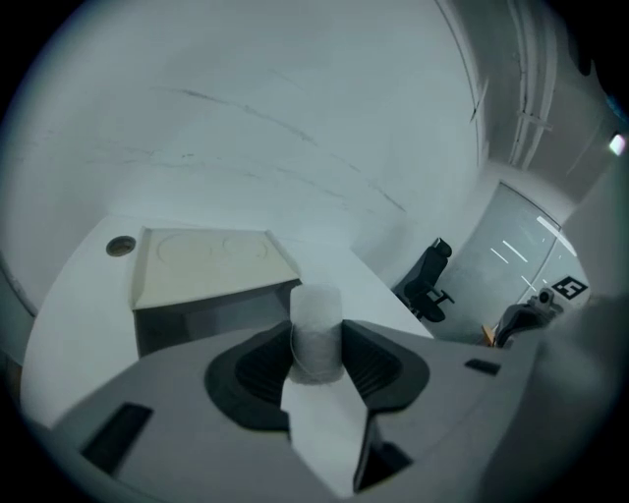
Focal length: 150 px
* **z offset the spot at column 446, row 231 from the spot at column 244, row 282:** 131.7 cm
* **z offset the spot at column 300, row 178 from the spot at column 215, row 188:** 8.9 cm
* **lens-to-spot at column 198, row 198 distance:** 27.9 cm
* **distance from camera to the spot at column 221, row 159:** 25.8 cm
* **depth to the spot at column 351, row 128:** 34.1 cm
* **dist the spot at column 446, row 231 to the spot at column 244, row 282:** 220.8 cm
